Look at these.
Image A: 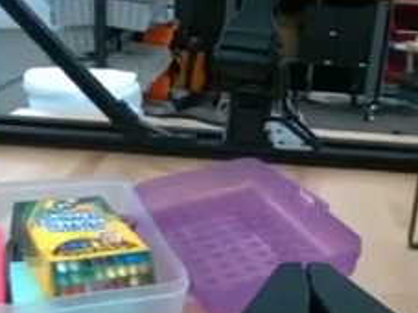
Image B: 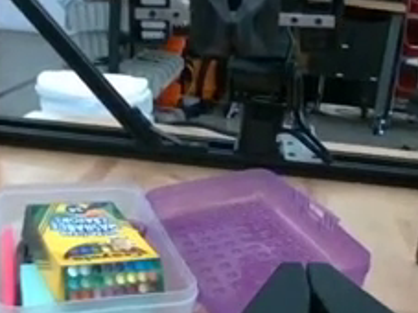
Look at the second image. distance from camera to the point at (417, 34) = 13ft
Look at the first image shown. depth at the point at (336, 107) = 12ft
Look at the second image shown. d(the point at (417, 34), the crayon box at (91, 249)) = 13ft
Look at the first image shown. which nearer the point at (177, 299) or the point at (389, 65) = the point at (177, 299)
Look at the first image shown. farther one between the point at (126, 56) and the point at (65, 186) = the point at (126, 56)
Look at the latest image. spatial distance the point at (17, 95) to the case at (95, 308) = 13ft
